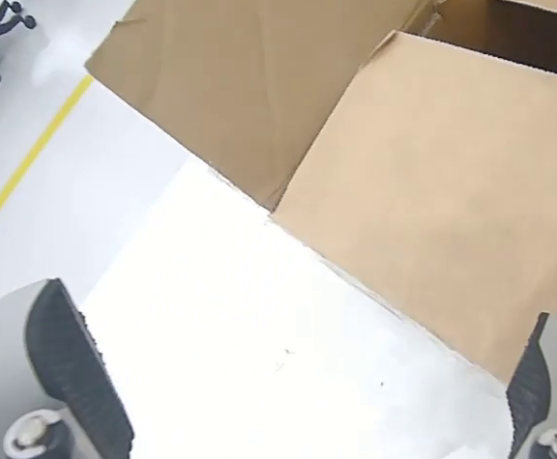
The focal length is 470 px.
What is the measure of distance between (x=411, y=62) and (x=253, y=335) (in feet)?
0.91

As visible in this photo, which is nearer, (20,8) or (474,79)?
(474,79)

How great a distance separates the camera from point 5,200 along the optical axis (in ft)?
7.01

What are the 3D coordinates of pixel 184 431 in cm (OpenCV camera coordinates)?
(-9.1, 19.3, 42.7)

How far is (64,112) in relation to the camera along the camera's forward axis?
219.0 cm

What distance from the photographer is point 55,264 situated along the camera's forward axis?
1.73 metres

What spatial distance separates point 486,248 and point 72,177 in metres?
1.97

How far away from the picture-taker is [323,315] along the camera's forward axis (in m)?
0.41

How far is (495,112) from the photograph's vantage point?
21.4 cm

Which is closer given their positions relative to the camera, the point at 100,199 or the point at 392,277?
the point at 392,277

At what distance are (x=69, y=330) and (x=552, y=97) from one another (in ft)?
0.69

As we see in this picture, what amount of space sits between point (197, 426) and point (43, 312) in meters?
0.36

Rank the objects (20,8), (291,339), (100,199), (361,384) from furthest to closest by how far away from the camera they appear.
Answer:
(20,8), (100,199), (291,339), (361,384)

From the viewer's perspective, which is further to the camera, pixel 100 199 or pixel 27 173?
pixel 27 173

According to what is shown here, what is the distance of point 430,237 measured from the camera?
0.21 m

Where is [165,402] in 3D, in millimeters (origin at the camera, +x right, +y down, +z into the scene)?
(-114, 173, 453)

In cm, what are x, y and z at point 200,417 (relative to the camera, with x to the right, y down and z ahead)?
(-7.5, 17.9, 42.5)

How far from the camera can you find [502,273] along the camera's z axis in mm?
182

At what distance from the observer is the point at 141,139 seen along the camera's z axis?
178.9 cm

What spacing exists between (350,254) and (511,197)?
7.8cm

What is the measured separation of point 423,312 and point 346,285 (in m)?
0.21

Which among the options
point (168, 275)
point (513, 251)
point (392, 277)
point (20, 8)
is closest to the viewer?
point (513, 251)

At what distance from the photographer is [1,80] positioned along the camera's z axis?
2.75 meters
